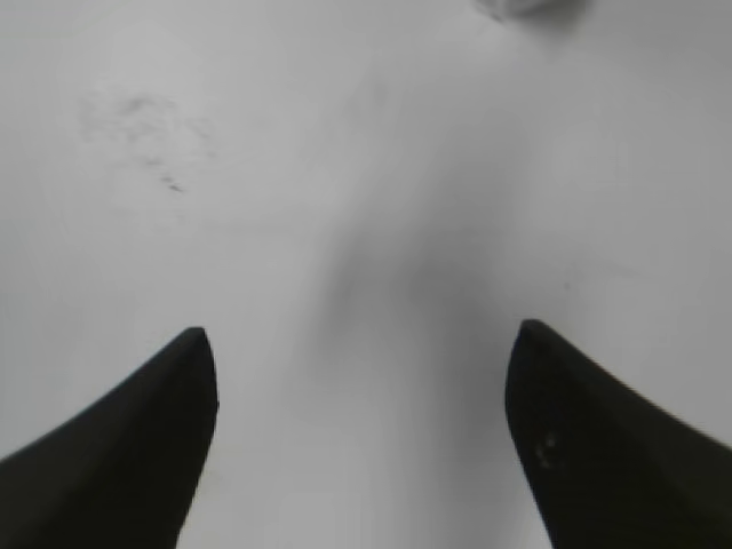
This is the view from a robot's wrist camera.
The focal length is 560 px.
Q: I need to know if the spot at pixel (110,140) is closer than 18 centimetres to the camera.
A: no
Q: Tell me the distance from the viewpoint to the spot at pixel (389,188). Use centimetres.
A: Roughly 30.1 centimetres from the viewpoint.
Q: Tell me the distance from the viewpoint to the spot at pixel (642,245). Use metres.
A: Depth: 0.320 metres.
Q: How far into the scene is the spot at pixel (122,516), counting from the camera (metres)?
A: Its depth is about 0.077 metres.
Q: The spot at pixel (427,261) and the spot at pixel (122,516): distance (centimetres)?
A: Approximately 24.6 centimetres.
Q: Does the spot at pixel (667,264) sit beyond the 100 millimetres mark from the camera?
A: yes
